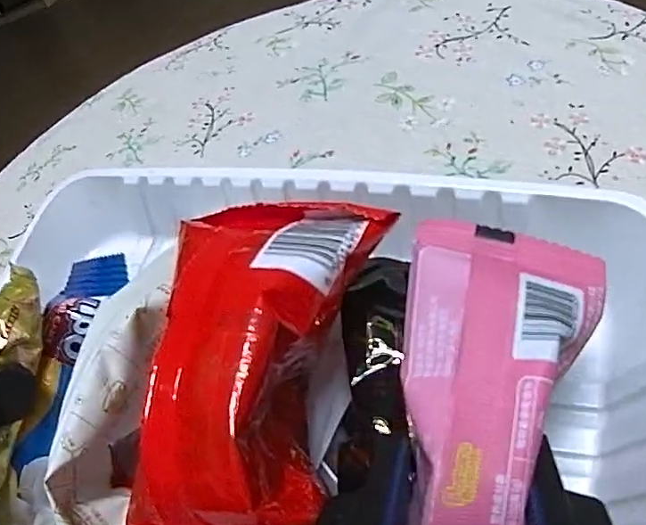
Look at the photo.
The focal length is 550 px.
(1) By what amount is point column 435, row 131 deeper than point column 99, row 263?
[A] 38 millimeters
[B] 23 millimeters
Solution: A
(2) Which of these two is further from the camera: point column 77, row 415, point column 439, row 61?
[A] point column 439, row 61
[B] point column 77, row 415
Solution: A
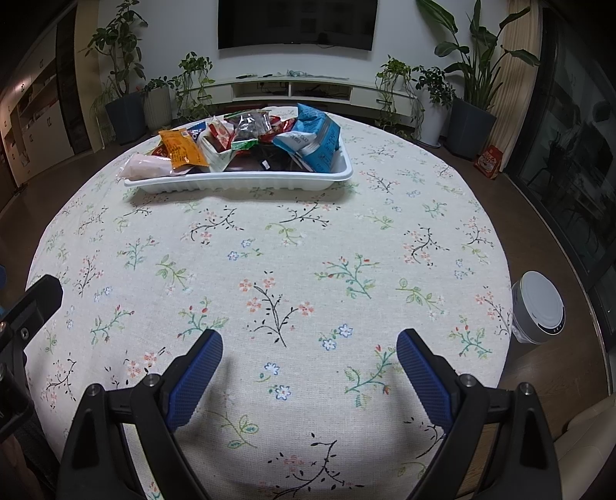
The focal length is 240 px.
(3) By what amount is point column 493, row 335 deeper than point column 203, row 370?
[A] 81 millimeters
[B] 53 millimeters
Solution: B
(4) Which of these two is further from the camera: point column 344, row 130, point column 252, row 250?
[A] point column 252, row 250
[B] point column 344, row 130
Solution: B
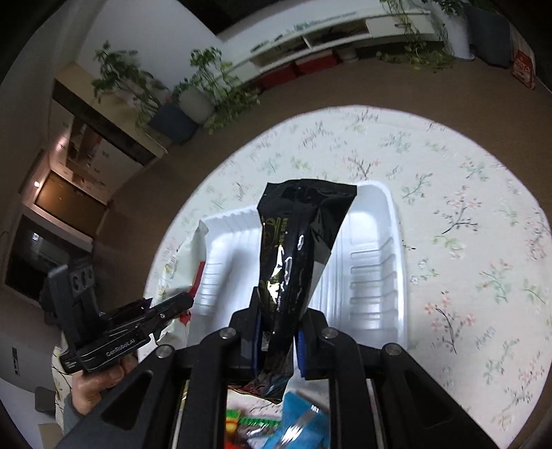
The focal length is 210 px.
(5) By what amount is point column 320, row 161 deeper than point column 448, row 180?
[A] 99 millimeters
[B] 24 millimeters
[C] 202 millimeters
[D] 49 millimeters
Solution: A
(6) Which of these two is further from the camera: point column 227, row 116, point column 347, row 348?
[A] point column 227, row 116
[B] point column 347, row 348
Solution: A
